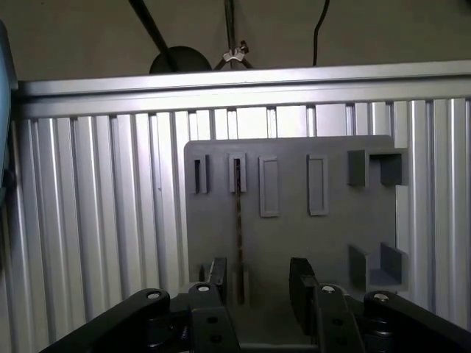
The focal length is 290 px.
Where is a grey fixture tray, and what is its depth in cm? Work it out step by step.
Location: (318, 198)
Edge pixels: (187, 243), (394, 237)
Size in pixels = sqrt((394 - 187)^2 + (243 - 237)^2) = 207 px
Actual size: about 20.6 cm
Depth = focal length * actual size / size in pixels = 290 * 20.6 / 207 = 28.9 cm
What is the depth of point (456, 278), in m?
0.29
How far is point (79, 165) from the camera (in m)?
0.29
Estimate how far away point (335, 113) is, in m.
0.29
